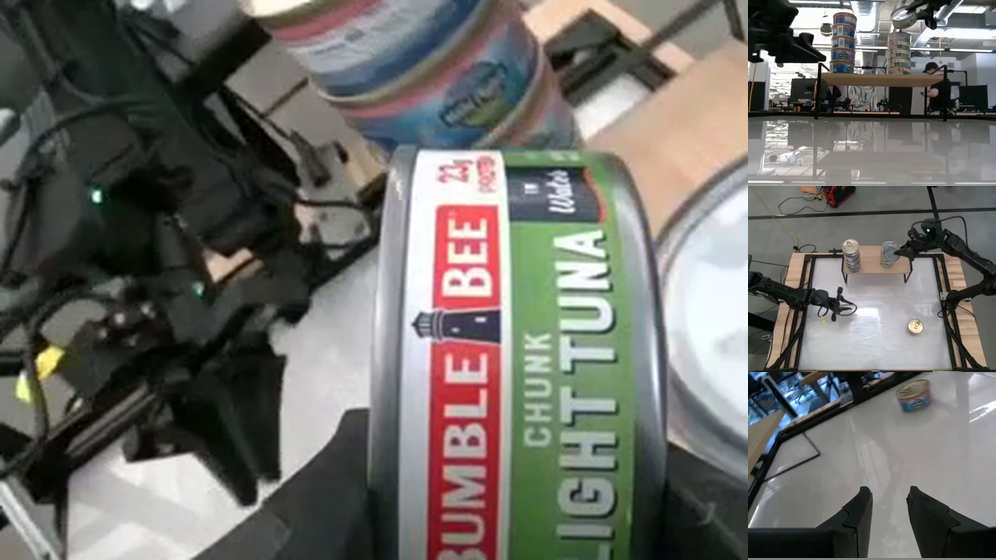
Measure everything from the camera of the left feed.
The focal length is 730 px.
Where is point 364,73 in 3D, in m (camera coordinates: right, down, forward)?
(-0.003, -0.072, 0.262)

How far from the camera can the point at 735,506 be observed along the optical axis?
0.07m

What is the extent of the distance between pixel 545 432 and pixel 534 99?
232mm

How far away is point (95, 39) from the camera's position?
575 mm

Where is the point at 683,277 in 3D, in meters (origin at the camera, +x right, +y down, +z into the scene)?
(0.071, -0.001, 0.163)

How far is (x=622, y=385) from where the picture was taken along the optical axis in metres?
0.08

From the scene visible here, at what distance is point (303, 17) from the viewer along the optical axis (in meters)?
0.25

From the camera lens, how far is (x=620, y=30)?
0.69 meters

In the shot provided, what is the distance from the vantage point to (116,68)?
0.58 meters

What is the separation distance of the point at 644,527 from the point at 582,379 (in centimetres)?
1.9

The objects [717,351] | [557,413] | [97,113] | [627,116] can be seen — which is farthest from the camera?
[97,113]

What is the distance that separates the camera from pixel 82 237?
1.443ft

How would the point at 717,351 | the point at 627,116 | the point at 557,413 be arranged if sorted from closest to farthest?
the point at 557,413 → the point at 717,351 → the point at 627,116

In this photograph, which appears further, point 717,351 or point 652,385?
point 717,351

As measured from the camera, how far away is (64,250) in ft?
1.44

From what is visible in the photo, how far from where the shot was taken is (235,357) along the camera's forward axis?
449 millimetres

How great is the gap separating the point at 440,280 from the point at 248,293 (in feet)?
1.16

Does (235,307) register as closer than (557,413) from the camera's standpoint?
No

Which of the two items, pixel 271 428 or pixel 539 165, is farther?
pixel 271 428

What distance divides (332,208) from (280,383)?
34.5 centimetres

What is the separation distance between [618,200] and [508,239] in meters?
0.02

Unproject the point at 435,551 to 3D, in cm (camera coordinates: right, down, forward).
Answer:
(0.7, 3.1, 8.1)

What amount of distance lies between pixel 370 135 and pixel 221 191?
0.38 m
